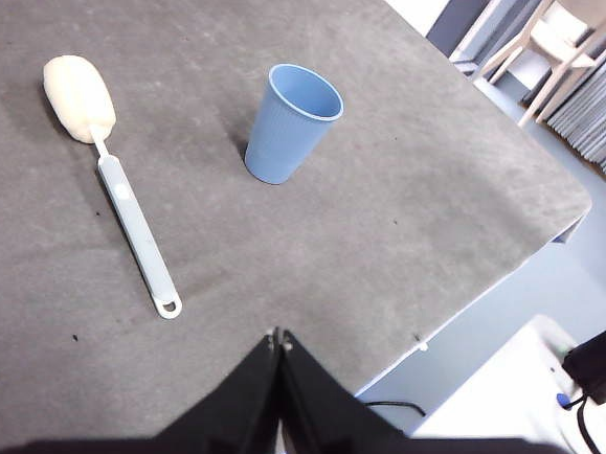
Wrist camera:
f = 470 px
Operator: Suppose the camera faces due south. Is the cup at <290, 134> on the west or east side of the grey handle at <149, 257>?
Robot: West.
Operator: If the image is rotated 180 degrees, which side of the grey handle at <149, 257> does the cup at <290, 134> end up on: left or right?
Robot: Left.
Operator: Which of the grey handle at <149, 257> or the cup at <290, 134> has the larger y coordinate if y increases upward in the image?
Robot: The cup.
